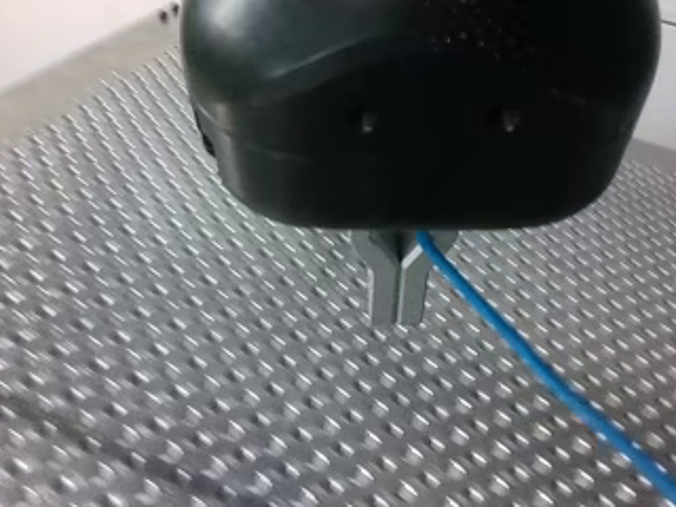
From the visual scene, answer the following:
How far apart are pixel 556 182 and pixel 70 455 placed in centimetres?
24.3

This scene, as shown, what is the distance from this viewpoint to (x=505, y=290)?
40.6 cm

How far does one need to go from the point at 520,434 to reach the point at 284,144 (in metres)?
0.272

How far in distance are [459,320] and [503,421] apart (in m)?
0.071

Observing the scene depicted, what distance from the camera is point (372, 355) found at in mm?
340

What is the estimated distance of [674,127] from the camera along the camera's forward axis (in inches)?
41.74

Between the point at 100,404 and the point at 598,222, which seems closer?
the point at 100,404

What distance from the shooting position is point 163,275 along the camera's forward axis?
0.362 m

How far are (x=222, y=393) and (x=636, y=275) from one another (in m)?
0.306

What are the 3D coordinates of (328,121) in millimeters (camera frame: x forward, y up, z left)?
(81, 17, 1)

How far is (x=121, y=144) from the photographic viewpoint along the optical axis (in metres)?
0.466

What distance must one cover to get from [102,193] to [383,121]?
0.368 m

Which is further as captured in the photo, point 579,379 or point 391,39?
point 579,379

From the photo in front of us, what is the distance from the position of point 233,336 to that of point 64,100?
281 millimetres

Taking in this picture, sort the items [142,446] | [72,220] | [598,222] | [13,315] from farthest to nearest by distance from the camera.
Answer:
[598,222]
[72,220]
[13,315]
[142,446]

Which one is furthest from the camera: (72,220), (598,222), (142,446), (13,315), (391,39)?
(598,222)

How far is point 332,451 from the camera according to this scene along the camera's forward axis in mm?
288

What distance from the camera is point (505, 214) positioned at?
9.3 cm

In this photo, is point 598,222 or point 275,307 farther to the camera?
point 598,222

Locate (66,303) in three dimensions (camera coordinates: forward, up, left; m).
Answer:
(0.332, -0.026, 0.139)

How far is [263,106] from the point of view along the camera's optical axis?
0.081 m

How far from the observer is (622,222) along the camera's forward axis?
50.6 cm

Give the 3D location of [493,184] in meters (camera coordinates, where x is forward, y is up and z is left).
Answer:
(0.089, 0.010, -0.022)
